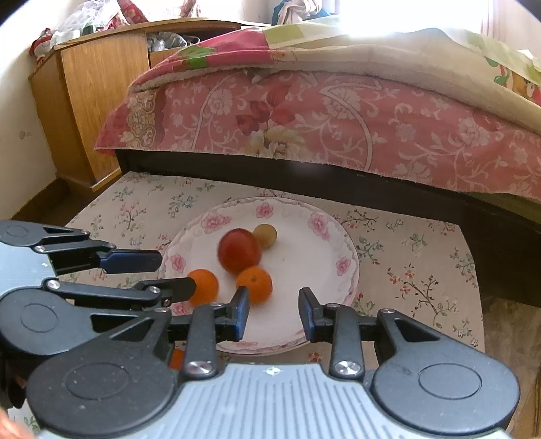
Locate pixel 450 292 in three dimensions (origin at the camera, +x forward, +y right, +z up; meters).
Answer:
(0.202, 0.185, -0.072)

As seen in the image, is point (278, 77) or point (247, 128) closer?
point (278, 77)

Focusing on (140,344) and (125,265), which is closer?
(140,344)

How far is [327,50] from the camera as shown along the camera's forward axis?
0.24 metres

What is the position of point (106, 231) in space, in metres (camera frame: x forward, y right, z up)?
(0.312, -0.240, -0.014)

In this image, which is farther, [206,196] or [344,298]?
[206,196]

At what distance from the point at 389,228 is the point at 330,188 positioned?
9.1cm

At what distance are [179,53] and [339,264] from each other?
0.38 meters

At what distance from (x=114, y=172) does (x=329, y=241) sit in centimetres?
82.7

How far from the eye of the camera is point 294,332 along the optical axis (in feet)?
0.58

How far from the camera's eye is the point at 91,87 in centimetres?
57.1

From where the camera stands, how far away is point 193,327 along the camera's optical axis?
0.250ft

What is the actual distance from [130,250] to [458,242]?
1.135ft

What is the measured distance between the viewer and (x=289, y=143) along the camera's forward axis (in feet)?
1.00

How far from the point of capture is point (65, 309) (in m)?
0.08

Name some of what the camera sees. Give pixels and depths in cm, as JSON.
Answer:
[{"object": "wooden nightstand", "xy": [91, 101], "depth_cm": 59.3}, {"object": "small yellowish fruit", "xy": [265, 236], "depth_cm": 25.5}, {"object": "pink floral bedspread", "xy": [338, 118], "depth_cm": 27.2}, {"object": "red apple", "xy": [239, 251], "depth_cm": 22.2}]

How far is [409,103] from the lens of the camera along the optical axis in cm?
23.4

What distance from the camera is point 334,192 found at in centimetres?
31.5
